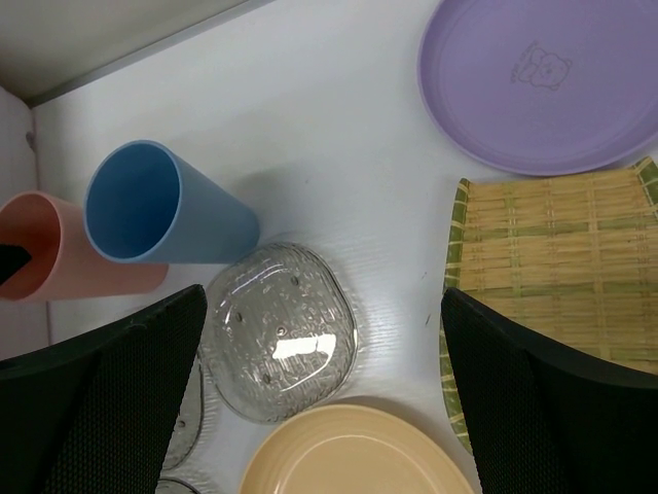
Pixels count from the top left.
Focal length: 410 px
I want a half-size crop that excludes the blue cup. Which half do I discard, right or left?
left
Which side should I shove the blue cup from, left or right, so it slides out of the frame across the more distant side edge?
left
